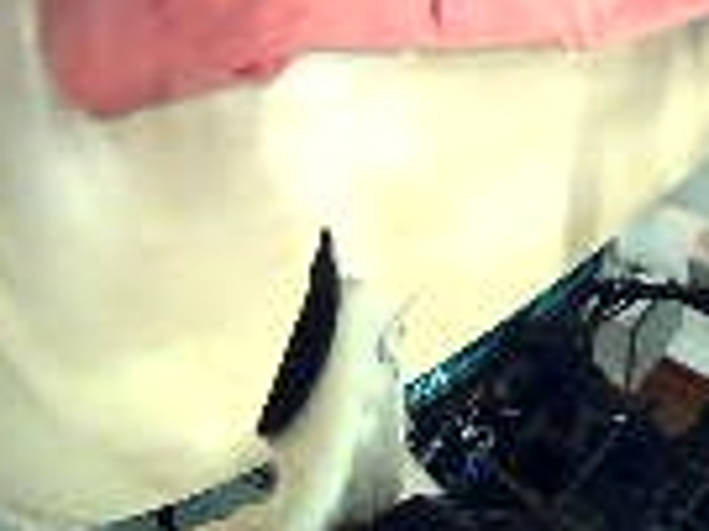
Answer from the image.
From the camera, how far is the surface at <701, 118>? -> 38.7 cm
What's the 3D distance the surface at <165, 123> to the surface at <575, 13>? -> 26.1 cm
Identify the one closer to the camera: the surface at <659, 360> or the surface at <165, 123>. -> the surface at <165, 123>
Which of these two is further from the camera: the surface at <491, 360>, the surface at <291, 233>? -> the surface at <491, 360>
